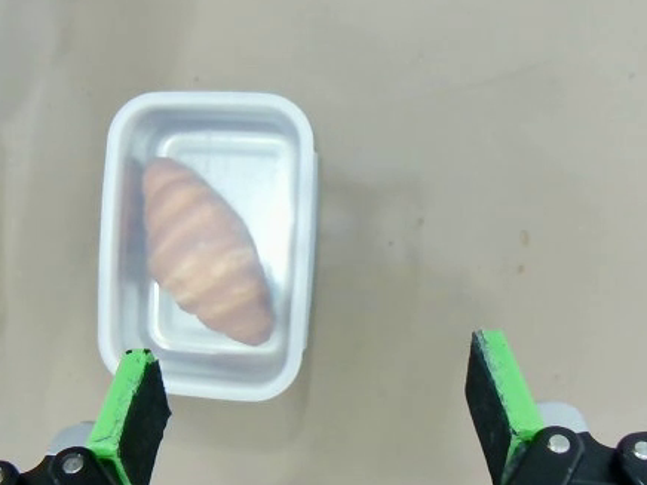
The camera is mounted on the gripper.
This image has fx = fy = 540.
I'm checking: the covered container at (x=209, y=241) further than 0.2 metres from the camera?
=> Yep.
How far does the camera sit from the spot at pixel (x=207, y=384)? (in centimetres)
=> 35.2 centimetres.
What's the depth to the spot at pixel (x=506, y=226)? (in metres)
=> 0.383 metres.
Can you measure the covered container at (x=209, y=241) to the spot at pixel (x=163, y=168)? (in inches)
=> 2.6 inches.
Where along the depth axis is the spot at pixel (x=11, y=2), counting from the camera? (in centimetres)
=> 38.2 centimetres.
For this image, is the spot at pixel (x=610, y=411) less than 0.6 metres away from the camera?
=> Yep.
